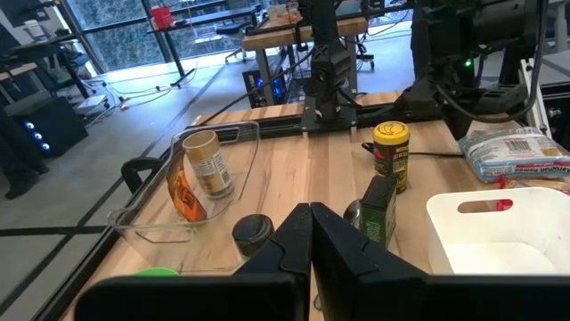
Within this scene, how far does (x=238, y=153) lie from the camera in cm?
65.5

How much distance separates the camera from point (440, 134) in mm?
571

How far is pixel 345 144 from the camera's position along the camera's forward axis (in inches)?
23.75

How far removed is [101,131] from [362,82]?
10.244 ft

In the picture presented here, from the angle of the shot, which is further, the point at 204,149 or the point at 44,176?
the point at 44,176

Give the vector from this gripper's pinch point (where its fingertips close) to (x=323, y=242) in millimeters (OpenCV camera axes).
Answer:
(0, 3, -28)

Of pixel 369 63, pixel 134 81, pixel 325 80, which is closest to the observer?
pixel 325 80

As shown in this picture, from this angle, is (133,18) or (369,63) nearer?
(369,63)

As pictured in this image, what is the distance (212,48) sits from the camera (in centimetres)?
454.6

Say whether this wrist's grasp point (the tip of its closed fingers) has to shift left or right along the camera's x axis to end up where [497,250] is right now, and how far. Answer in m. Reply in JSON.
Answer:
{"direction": "right", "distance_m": 0.241}

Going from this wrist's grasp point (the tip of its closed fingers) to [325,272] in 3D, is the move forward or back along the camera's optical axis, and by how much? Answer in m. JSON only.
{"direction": "back", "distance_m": 0.028}

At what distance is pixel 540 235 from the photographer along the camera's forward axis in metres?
0.320

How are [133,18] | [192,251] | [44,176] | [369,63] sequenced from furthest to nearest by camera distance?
[133,18] → [369,63] → [44,176] → [192,251]

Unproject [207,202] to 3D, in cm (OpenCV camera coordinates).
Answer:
(-14.4, 7.2, 52.6)

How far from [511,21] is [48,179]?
348.6 centimetres

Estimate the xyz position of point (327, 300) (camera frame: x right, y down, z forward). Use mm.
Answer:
(11, 38, 80)

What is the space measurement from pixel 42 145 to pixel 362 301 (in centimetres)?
402.3

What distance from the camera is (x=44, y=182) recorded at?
2698mm

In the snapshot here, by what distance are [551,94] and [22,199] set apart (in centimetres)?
347.2

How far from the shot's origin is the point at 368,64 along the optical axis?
3.469 meters

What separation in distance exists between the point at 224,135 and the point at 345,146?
0.275m

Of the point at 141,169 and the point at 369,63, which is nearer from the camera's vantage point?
the point at 141,169

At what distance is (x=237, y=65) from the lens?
4606 mm

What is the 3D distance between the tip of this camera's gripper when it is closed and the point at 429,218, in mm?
243

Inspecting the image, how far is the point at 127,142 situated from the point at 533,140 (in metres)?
3.363

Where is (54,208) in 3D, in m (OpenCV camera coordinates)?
(-1.856, 0.360, 2.281)

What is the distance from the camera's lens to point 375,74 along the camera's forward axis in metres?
3.144
